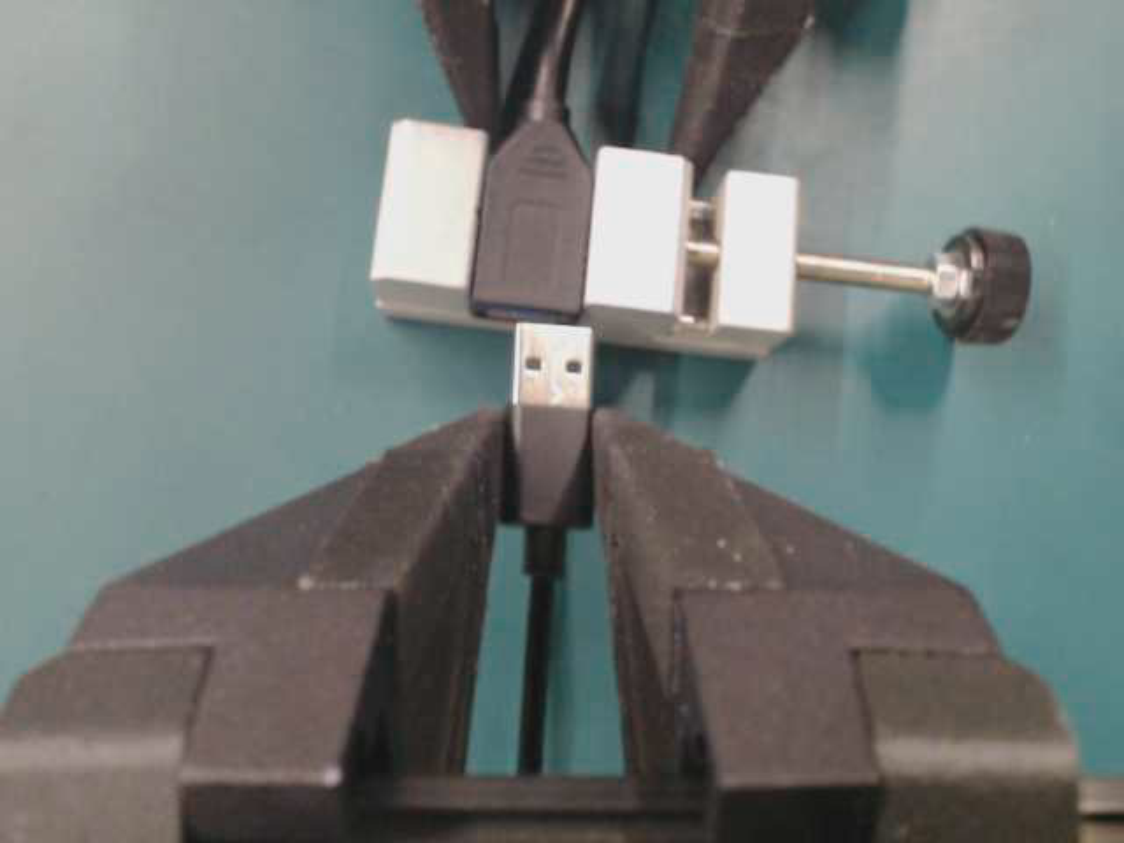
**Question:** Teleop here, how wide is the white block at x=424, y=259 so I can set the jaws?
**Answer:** 1.4 cm

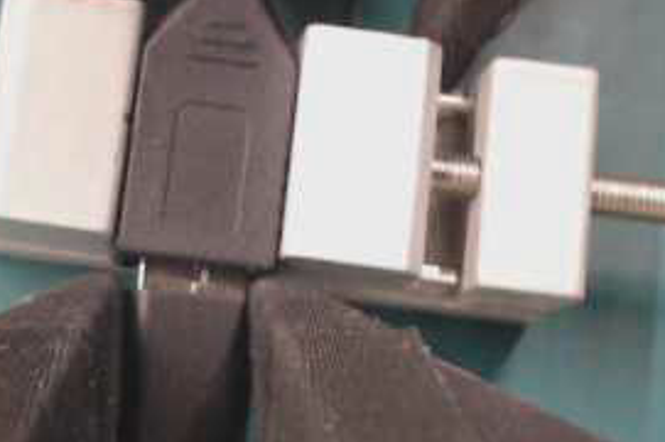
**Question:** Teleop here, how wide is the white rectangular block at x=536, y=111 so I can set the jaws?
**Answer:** 1.1 cm

